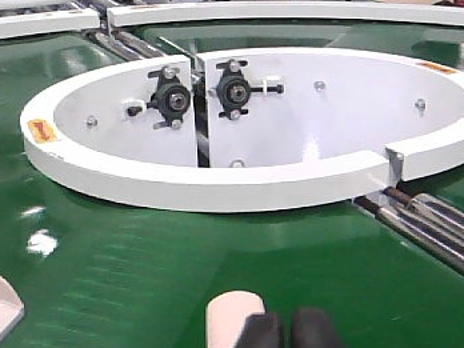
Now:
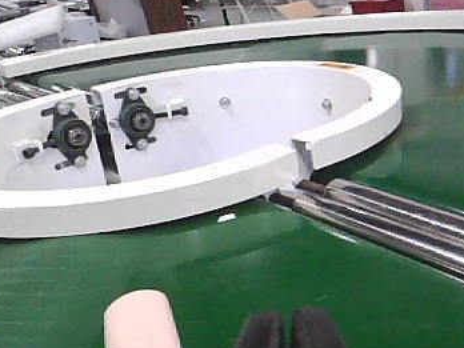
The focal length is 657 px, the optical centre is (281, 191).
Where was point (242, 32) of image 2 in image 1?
[344, 10]
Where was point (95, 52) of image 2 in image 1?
[199, 12]
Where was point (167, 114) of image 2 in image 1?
[262, 89]
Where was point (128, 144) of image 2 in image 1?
[222, 112]
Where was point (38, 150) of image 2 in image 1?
[141, 109]
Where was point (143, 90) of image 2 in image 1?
[244, 63]
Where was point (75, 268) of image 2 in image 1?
[173, 244]
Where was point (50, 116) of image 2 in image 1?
[155, 78]
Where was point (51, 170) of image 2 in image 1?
[149, 128]
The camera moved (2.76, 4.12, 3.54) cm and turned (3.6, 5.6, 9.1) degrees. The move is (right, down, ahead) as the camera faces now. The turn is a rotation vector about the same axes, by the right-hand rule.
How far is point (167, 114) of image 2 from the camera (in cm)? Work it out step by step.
In image 1: (262, 89)
Lens distortion: small
Corrected for the turn = (262, 89) rotated by (-3.6, -5.6, -9.1) degrees = (185, 139)
Disparity in y = 139 - 114 = 25 px
Pixels from centre = 139 - 191 = -52 px
Depth = (focal length * move down - pixels from centre * move ahead) / disparity = (657 * 4.12 - (-52) * 3.54) / 25 = (2706.84 - (-184.08)) / 25 = 2890.92 / 25 = 115.6 cm
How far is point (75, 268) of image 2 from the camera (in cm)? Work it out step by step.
In image 1: (173, 244)
Lens distortion: small
Corrected for the turn = (173, 244) rotated by (-3.6, -5.6, -9.1) degrees = (118, 309)
Disparity in x = 118 - 75 = 43 px
Pixels from centre = 118 - 281 = -163 px
Depth = (focal length * move right - pixels from centre * move ahead) / disparity = (657 * 2.76 - (-163) * 3.54) / 43 = (1813.32 - (-577.02)) / 43 = 2390.34 / 43 = 55.6 cm
